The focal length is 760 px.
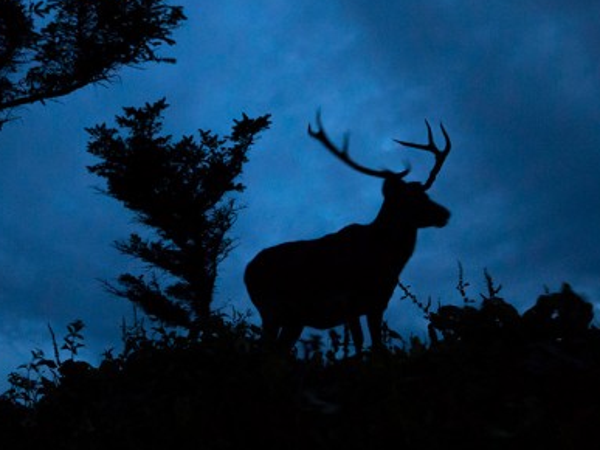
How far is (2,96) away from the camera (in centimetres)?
1343

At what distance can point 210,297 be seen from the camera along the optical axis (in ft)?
79.1

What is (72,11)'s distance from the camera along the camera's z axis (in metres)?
13.5

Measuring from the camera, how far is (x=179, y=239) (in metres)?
23.9

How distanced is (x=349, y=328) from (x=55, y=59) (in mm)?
11222

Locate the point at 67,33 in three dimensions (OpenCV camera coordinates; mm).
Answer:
(-4413, -3648, 13632)

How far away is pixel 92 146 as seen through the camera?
2324 centimetres

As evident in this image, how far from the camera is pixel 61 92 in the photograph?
13.9 m

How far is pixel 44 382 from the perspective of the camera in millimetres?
4242

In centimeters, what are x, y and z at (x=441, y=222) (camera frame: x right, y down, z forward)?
(156, -9, 921)

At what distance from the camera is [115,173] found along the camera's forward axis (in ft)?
75.3

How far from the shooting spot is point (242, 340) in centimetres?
409

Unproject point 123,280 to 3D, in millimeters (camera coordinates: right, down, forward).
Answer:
(-5897, 1733, 24968)

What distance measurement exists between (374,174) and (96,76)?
695cm
